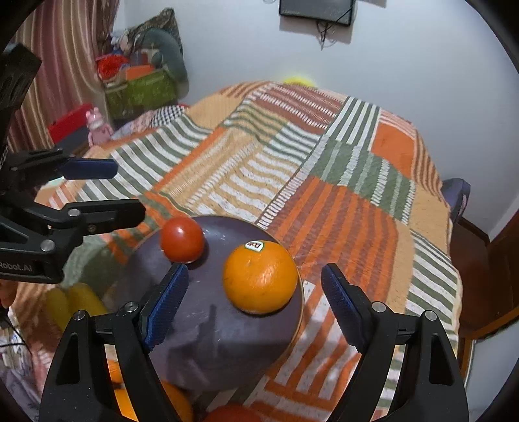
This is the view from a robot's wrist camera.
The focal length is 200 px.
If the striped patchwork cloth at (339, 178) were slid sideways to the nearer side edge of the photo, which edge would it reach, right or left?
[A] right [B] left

[A]

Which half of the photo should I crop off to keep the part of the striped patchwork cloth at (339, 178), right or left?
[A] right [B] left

[B]

